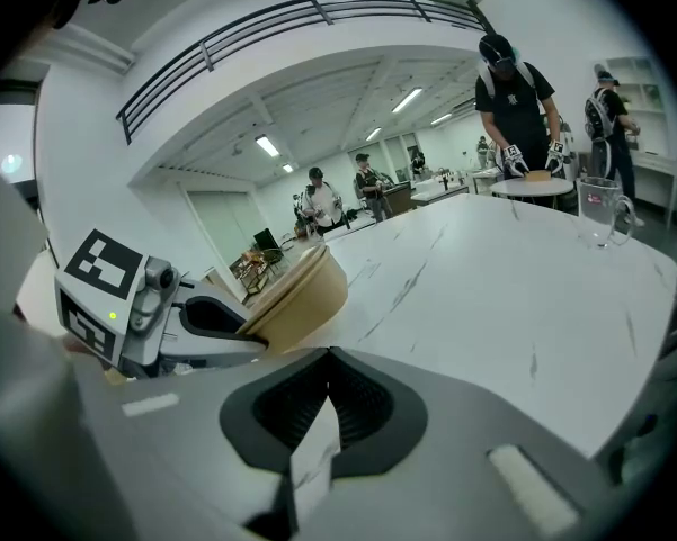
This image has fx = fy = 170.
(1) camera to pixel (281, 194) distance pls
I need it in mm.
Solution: 4710 millimetres
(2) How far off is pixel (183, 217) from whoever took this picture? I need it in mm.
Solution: 2248 millimetres
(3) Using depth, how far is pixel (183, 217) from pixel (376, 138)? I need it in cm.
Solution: 568.2 centimetres
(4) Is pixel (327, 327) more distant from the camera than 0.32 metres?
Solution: No
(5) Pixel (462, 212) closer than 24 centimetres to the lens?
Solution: No
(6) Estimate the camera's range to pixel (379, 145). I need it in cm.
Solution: 464.2 centimetres
